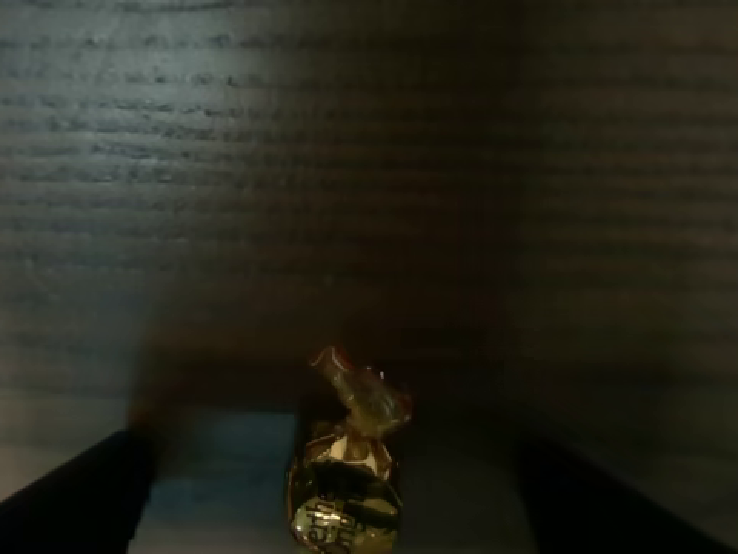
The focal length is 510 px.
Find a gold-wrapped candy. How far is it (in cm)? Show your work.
Position in the image: (345, 500)
Edges: (298, 448), (390, 455)
Apparent span = √((390 − 298)² + (455 − 448)²) = 92 px
Real span ≈ 1.6 cm
Distance = focal length × real span / apparent span = 510 × 1.6 / 92 = 8.9 cm
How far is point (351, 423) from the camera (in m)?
0.084
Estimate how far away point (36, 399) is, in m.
0.089
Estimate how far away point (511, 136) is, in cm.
7.6
